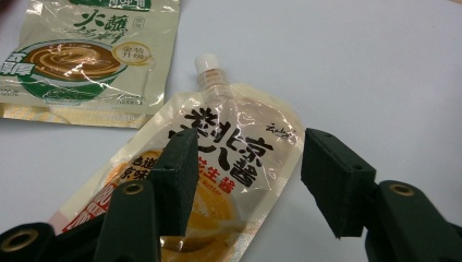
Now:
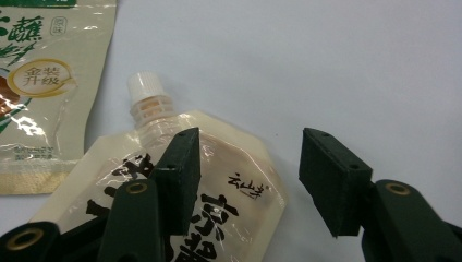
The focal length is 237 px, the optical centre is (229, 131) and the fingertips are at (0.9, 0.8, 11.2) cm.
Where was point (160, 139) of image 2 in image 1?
[218, 98]
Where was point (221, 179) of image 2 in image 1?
[261, 127]
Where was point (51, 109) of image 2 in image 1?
[140, 73]
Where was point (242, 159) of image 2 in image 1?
[276, 115]
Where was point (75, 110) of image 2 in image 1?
[156, 76]
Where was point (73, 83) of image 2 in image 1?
[153, 60]
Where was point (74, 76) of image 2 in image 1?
[153, 56]
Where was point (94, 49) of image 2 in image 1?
[165, 39]
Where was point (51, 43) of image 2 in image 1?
[134, 33]
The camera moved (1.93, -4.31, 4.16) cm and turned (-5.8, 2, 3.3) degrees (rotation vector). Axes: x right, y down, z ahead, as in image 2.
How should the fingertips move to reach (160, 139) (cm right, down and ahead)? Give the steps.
Match in image 1: (218, 98)
Lens distortion: small
Corrected for the turn = (218, 98) rotated by (5.8, -2, -3.3) degrees = (207, 74)
Shift in y = 74 − 139 = -65 px
Pixels from centre = 74 − 131 = -57 px
Depth = (focal length × move down − pixels from centre × move ahead) / shift = (237 × (-4.31) − (-57) × 4.16) / (-65) = (-1021.47 − (-237.12)) / (-65) = -784.35 / (-65) = 12.1 cm
Right of the camera = (x − centre x) × depth / focal length = (160 − 229) × 12.1 / 237 = -3.5 cm
Down from the camera = (y − centre y) × depth / focal length = (139 − 131) × 12.1 / 237 = 0.4 cm
From the fingertips = (right, down, depth) − fingertips = (-3.5, 0.4, 12.1) − (0.9, 0.8, 11.2) = (-4.4, -0.4, 0.9) cm
Would closing now pinch that exact spot? maybe
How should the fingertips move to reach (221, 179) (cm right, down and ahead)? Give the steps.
Match in image 1: (261, 127)
Lens distortion: small
Corrected for the turn = (261, 127) rotated by (5.8, -2, -3.3) degrees = (252, 101)
Shift in y = 101 − 179 = -78 px
Pixels from centre = 101 − 131 = -30 px
Depth = (focal length × move down − pixels from centre × move ahead) / shift = (237 × (-4.31) − (-30) × 4.16) / (-78) = (-1021.47 − (-124.8)) / (-78) = -896.67 / (-78) = 11.5 cm
Right of the camera = (x − centre x) × depth / focal length = (221 − 229) × 11.5 / 237 = -0.4 cm
Down from the camera = (y − centre y) × depth / focal length = (179 − 131) × 11.5 / 237 = 2.3 cm
From the fingertips = (right, down, depth) − fingertips = (-0.4, 2.3, 11.5) − (0.9, 0.8, 11.2) = (-1.3, 1.5, 0.3) cm
Would closing now pinch that exact spot? maybe
